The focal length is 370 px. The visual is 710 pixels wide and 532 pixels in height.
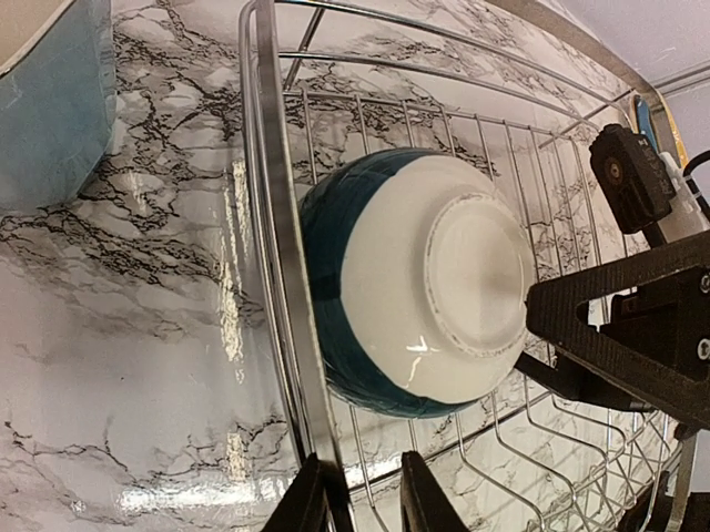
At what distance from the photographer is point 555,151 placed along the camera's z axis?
306mm

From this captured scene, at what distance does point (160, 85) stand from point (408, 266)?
6.22 inches

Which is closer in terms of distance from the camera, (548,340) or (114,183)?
(548,340)

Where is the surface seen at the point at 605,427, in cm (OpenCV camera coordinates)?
(26.1, 16.6, 32.1)

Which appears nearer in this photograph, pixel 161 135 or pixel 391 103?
pixel 161 135

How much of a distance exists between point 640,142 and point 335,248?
0.520 feet

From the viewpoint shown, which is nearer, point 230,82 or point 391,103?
point 230,82

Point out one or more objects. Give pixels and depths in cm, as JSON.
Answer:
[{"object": "light blue mug", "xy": [56, 100], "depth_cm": 6.6}]

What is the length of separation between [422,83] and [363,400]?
21.2 centimetres

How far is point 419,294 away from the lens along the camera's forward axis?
0.108 metres

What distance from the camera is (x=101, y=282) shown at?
5.51 inches

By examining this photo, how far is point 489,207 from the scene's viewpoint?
12.3cm

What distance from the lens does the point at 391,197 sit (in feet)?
0.365

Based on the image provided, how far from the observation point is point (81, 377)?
5.16 inches

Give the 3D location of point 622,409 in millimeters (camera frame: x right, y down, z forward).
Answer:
(125, 65, 141)

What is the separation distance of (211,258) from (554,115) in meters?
0.336

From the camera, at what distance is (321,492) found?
0.250 ft

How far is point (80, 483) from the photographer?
12.2cm
